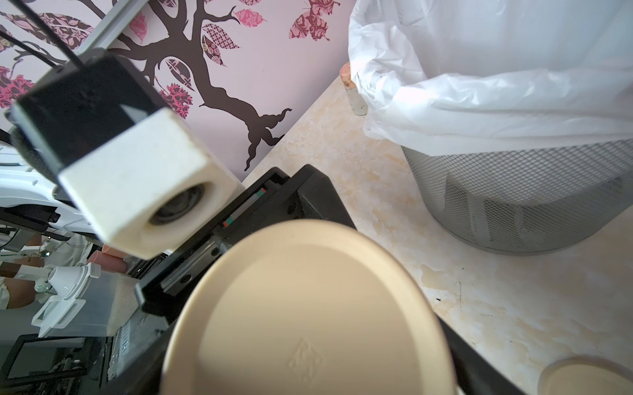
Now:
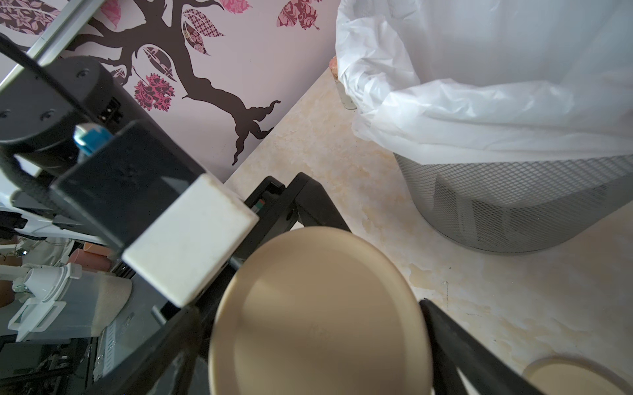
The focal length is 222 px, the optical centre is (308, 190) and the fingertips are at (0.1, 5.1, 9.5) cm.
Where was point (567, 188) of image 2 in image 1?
[581, 180]
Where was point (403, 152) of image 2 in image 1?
[413, 145]
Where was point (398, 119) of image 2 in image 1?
[409, 111]
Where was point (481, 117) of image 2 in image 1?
[486, 104]
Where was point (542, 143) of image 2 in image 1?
[546, 129]
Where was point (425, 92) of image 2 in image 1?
[433, 85]
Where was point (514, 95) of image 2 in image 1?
[516, 83]
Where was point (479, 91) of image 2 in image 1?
[483, 80]
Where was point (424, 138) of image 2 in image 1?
[433, 129]
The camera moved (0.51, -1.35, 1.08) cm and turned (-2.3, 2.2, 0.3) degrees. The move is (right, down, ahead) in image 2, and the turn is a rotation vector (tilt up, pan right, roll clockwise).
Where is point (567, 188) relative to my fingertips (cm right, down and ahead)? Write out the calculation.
In image 1: (581, 180)
Lens distortion: small, but non-square pixels can throw off triangulation
Depth by eye ≈ 16.9 cm
Right of the camera = (x - centre x) × depth / focal length = (567 - 308) × 16.9 / 222 = 19.7 cm
Down from the camera = (y - centre y) × depth / focal length = (188 - 190) × 16.9 / 222 = -0.2 cm
From the fingertips = (right, down, depth) - fingertips = (19.7, -0.2, 16.9) - (0.1, 5.1, 9.5) = (19.6, -5.3, 7.4) cm
Between the fingers? no
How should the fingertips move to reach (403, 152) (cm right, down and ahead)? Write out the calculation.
In image 1: (413, 145)
Lens distortion: small
With the camera's turn undone = (413, 145) rotated by (2.3, -2.2, -0.3) degrees = (403, 136)
Disparity in y = 136 - 152 = -16 px
Pixels from centre = 136 - 190 = -54 px
Depth = (focal length × move down - pixels from centre × move ahead) / disparity = (222 × (-1.35) - (-54) × 1.08) / (-16) = (-299.7 - (-58.32)) / (-16) = -241.38 / (-16) = 15.1 cm
Right of the camera ≈ 6.5 cm
Down from the camera ≈ -2.4 cm
From the fingertips = (right, down, depth) - fingertips = (6.5, -2.4, 15.1) - (0.1, 5.1, 9.5) = (6.4, -7.5, 5.6) cm
Between the fingers? no
